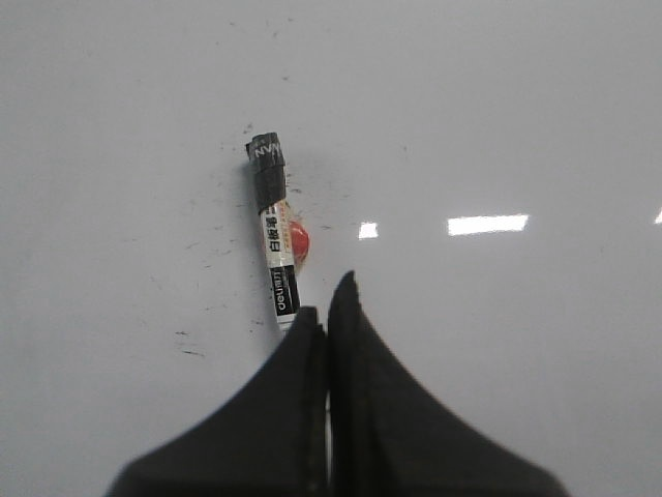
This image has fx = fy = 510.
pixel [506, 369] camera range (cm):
31.9
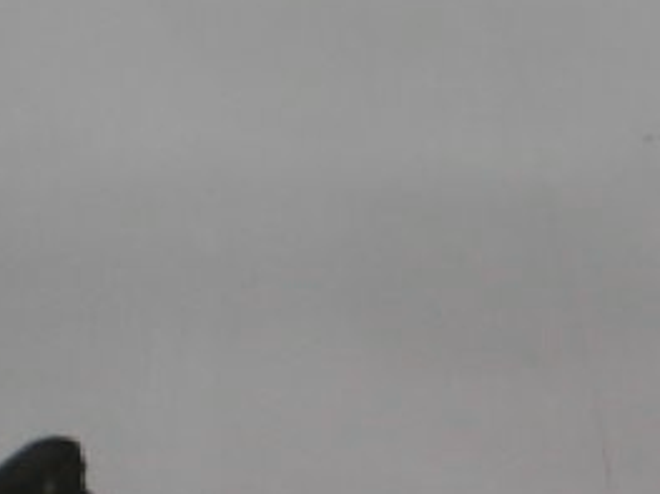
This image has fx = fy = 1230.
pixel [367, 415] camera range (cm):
35.5
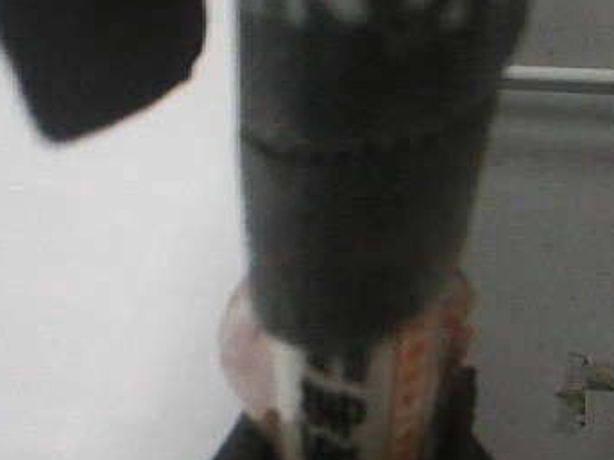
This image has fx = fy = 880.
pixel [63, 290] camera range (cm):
33.3
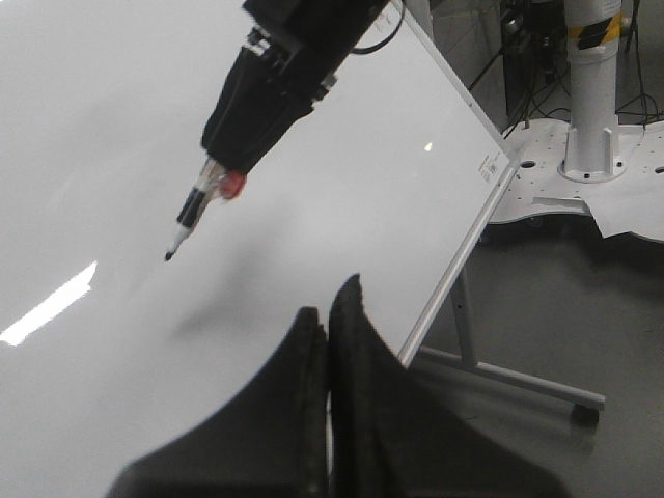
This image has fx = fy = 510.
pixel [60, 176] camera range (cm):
40.2
